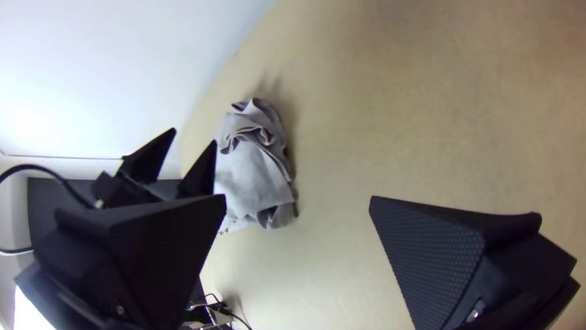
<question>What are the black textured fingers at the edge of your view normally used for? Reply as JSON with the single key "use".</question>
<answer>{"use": "gripping and holding objects"}</answer>
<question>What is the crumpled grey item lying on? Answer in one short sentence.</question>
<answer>It is lying on a tan tabletop.</answer>
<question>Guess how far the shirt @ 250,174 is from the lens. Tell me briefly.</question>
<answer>The shirt @ 250,174 sits about 0.371 m away.</answer>
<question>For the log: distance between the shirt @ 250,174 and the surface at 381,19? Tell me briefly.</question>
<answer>Just about 0.295 m.</answer>
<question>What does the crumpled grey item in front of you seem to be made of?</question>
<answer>Soft fabric</answer>
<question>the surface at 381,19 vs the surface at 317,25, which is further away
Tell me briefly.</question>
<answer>Farther: the surface at 317,25</answer>
